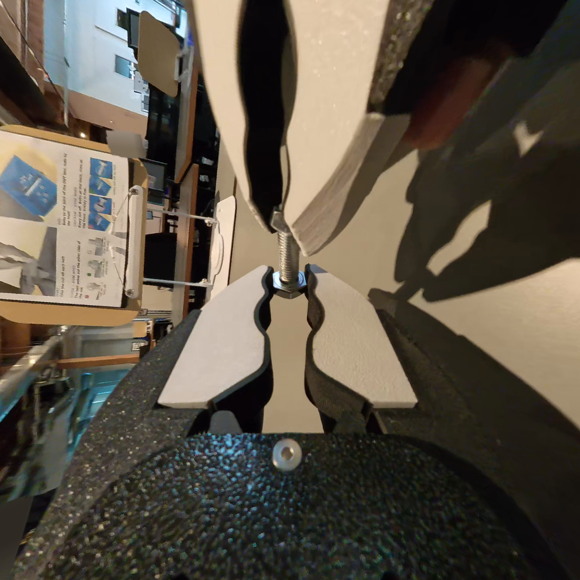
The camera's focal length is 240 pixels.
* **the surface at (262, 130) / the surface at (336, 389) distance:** 8.3 centimetres
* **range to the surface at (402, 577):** 3.7 centimetres
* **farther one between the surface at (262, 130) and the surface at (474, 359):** the surface at (474, 359)
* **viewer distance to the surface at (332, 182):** 6.3 centimetres
